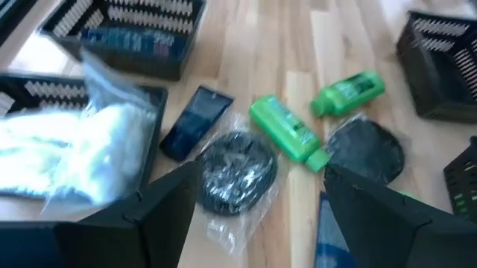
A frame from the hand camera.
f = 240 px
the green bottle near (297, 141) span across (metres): 0.04
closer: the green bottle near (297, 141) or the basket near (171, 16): green bottle
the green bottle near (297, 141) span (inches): 4
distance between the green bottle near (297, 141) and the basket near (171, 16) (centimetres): 23
